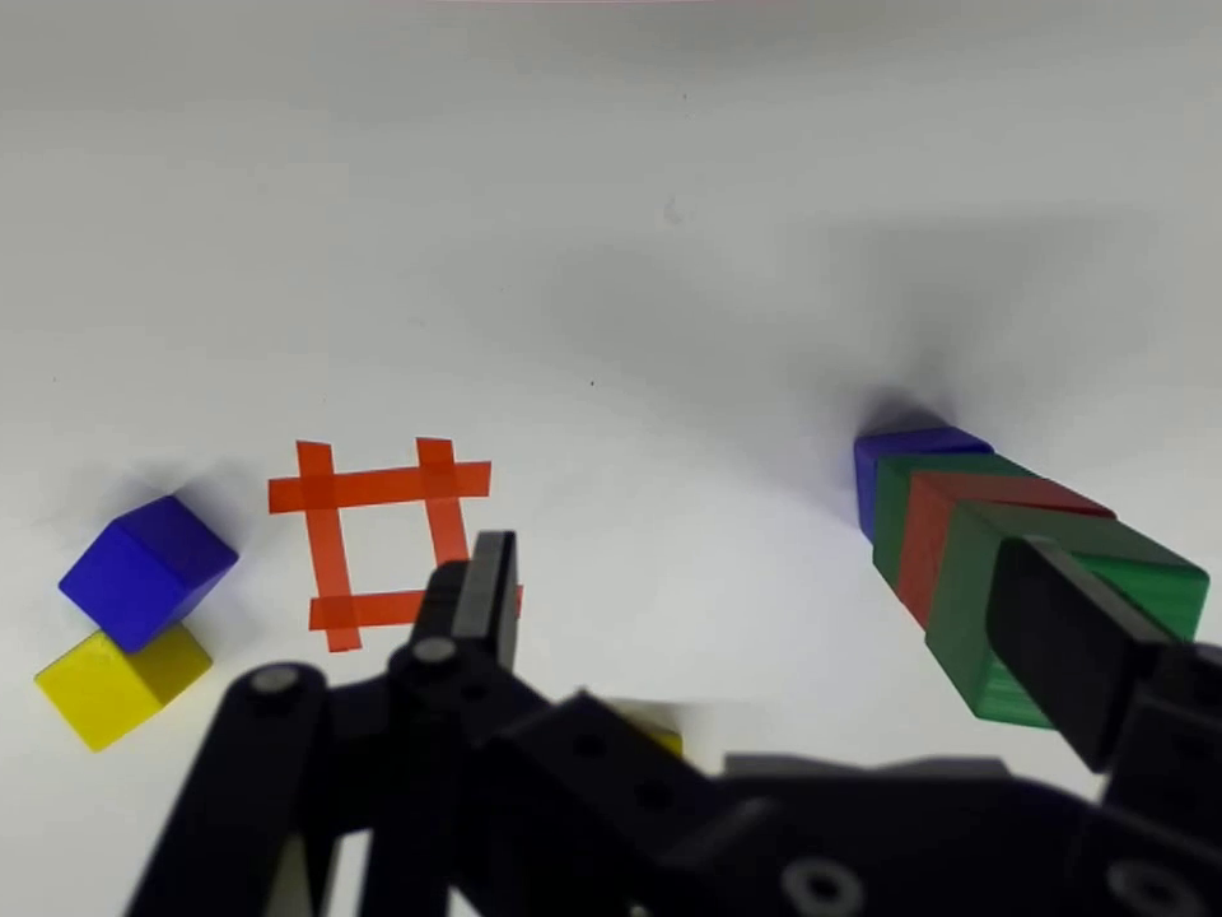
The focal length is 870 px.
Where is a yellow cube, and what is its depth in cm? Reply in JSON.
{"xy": [107, 701], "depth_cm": 43.1}
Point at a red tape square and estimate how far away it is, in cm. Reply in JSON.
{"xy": [327, 549], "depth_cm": 45.7}
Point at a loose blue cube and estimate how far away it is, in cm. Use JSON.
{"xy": [143, 580], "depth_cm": 41.6}
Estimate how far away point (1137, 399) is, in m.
0.41
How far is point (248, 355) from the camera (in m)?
0.44
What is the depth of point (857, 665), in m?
0.44
